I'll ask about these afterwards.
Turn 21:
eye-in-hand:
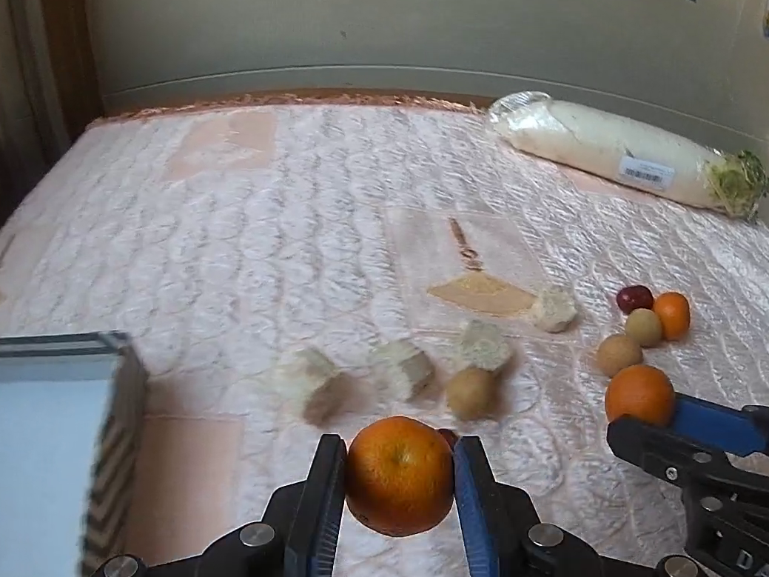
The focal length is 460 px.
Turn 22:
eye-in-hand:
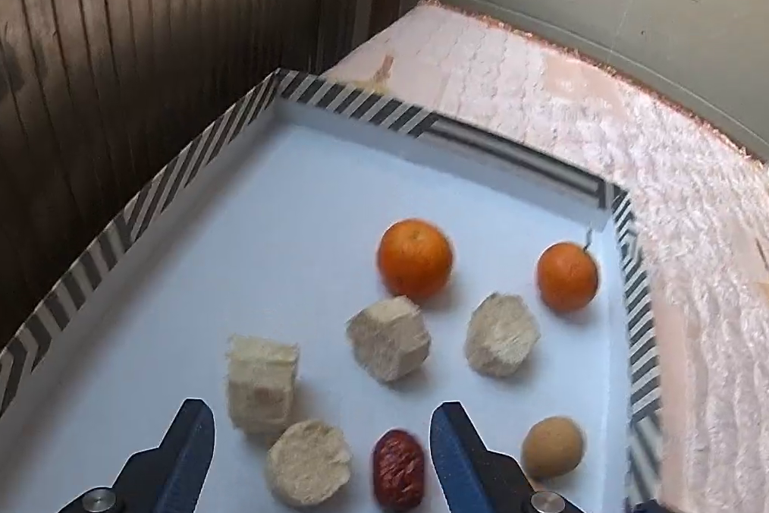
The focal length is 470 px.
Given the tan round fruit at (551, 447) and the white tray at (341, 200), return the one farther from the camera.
The white tray.

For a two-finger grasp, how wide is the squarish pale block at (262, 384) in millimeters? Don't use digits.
Twenty-one millimetres.

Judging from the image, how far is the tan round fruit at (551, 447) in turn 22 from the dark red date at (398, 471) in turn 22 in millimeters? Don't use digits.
Fifty-seven millimetres.

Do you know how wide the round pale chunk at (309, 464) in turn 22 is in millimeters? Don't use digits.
Twenty-eight millimetres.

